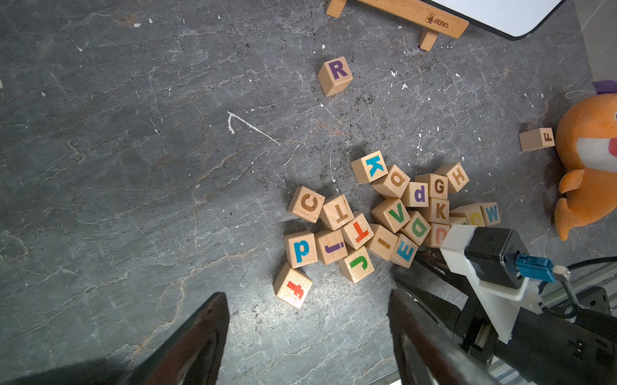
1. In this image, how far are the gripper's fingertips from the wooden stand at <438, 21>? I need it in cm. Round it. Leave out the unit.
36
